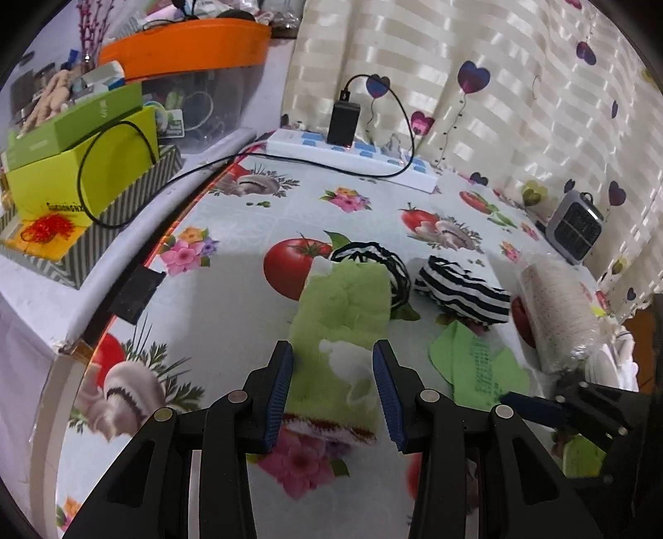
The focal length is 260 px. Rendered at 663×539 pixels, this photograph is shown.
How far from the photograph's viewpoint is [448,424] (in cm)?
6.2

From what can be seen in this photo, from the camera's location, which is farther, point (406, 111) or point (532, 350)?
point (406, 111)

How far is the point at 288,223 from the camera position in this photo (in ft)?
0.774

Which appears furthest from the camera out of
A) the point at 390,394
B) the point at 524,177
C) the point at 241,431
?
the point at 524,177

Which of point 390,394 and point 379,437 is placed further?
point 379,437

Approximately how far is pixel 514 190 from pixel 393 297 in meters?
0.504

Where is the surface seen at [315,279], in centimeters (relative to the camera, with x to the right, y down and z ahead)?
(-0.9, -0.1, 15.6)

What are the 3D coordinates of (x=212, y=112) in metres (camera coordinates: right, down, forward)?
(-0.191, -0.273, 0.313)

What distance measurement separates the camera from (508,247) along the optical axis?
0.306 metres

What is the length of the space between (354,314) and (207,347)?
0.094 meters

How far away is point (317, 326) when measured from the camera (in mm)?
134

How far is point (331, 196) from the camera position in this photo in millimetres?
282

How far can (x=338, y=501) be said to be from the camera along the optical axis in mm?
100

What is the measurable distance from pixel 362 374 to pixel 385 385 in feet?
0.104

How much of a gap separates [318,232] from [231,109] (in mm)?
342

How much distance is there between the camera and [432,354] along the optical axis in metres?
0.171

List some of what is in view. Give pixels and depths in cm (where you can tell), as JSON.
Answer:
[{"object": "rolled green towel", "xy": [342, 328], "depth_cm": 13.8}, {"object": "white power strip", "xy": [352, 156], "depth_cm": 32.6}, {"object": "striped black-and-white roll", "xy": [375, 259]}, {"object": "wrapped beige roll", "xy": [555, 307]}, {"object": "flat green cloth", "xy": [477, 369], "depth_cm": 16.3}, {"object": "tablecloth", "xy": [232, 290], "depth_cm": 17.6}]

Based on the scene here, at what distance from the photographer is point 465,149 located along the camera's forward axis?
402 mm
